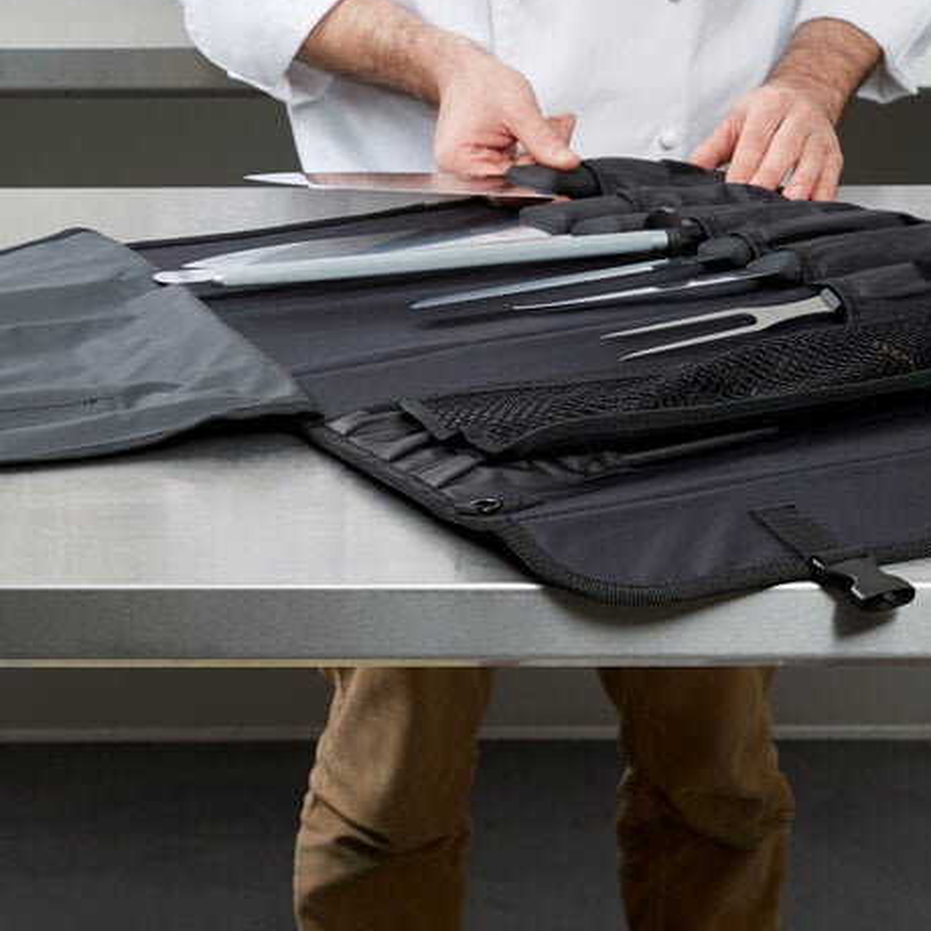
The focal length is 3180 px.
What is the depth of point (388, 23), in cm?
212.9
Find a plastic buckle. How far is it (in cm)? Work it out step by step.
Pixel: (865, 583)
Opposite edges: (812, 564), (911, 599)
Size in pixels = sqrt((911 - 812)^2 + (599 - 564)^2) = 105 px
Actual size ≈ 4.8 cm
Distance = focal length * actual size / size in pixels = 3180 * 4.8 / 105 = 145.4 cm
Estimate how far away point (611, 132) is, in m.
2.275
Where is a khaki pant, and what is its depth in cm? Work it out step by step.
Pixel: (431, 769)
Opposite edges: (305, 806), (788, 798)
Size in pixels = sqrt((788 - 305)^2 + (806 - 798)^2) = 483 px
Actual size ≈ 33.3 cm
Distance = focal length * actual size / size in pixels = 3180 * 33.3 / 483 = 219.2 cm
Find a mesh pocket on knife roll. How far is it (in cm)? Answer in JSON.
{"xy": [712, 384], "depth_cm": 159.2}
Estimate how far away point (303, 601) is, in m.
1.475
